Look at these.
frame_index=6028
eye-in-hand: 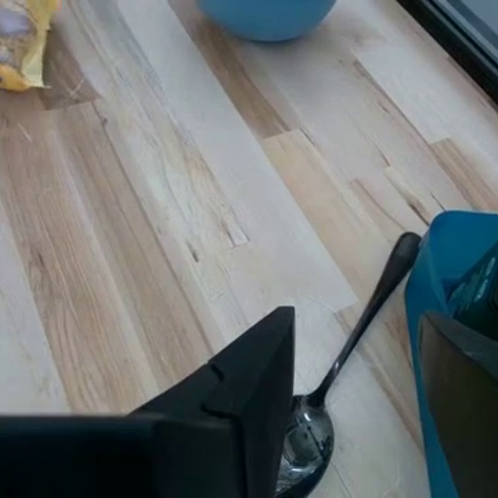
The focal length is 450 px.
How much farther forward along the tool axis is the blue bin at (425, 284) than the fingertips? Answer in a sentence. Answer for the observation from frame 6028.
It's 0.132 meters.

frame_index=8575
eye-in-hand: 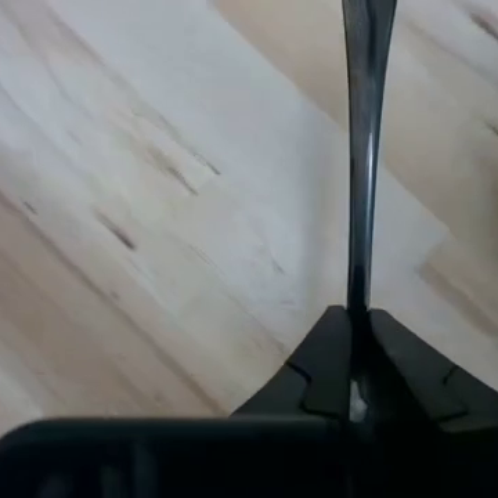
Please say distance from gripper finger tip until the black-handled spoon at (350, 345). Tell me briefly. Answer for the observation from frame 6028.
About 0.171 meters straight-line.

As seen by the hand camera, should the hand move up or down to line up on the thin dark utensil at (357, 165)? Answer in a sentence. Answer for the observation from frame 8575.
Nudge it up.

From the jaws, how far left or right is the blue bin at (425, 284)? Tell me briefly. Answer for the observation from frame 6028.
Looks like 0.050 meters to the right.

